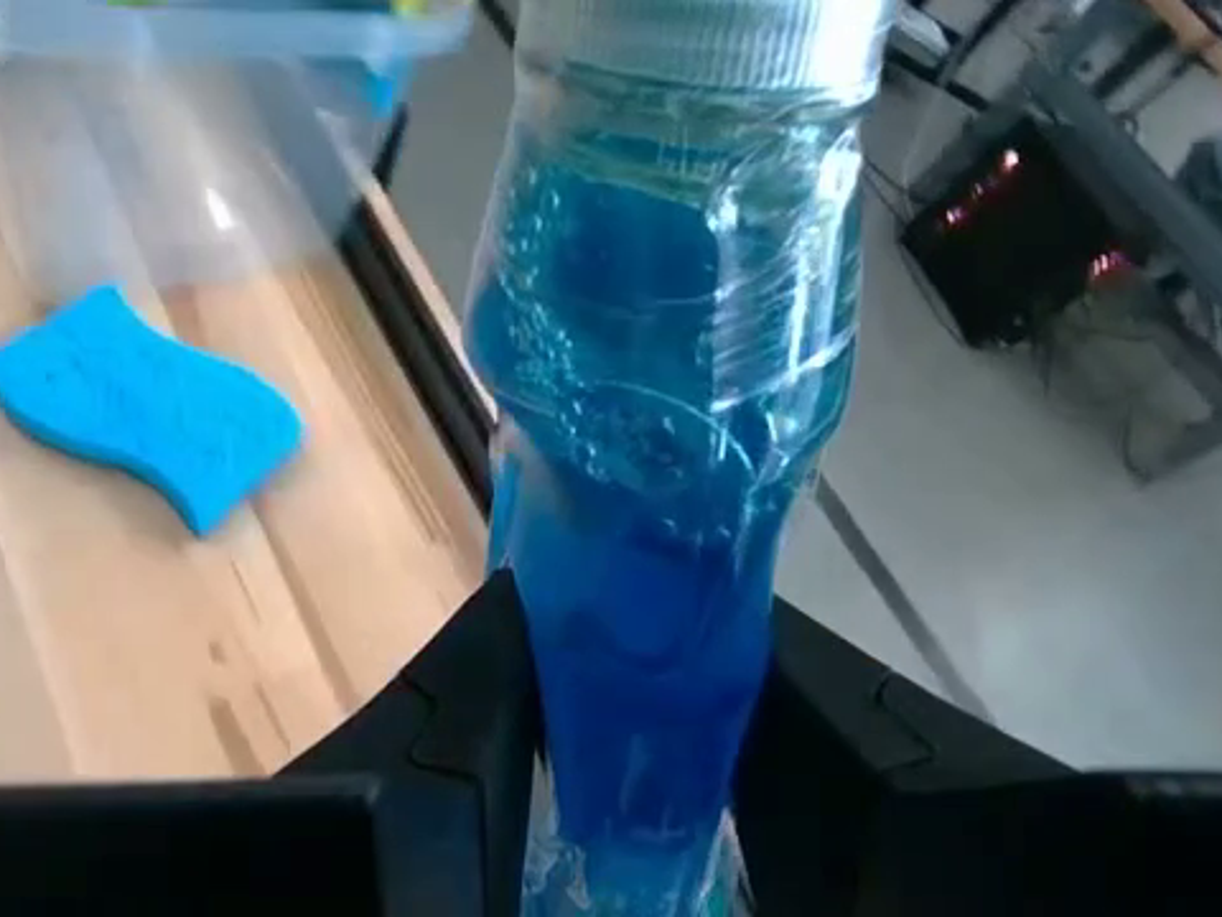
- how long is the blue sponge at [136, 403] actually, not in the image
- About 10.9 centimeters.
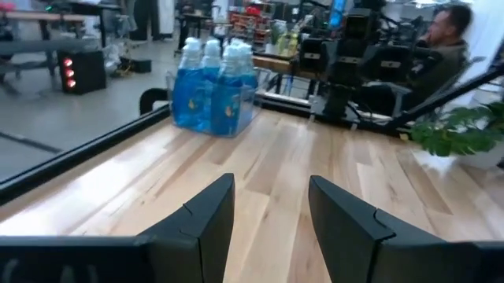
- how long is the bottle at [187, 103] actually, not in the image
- About 17.7 centimeters.
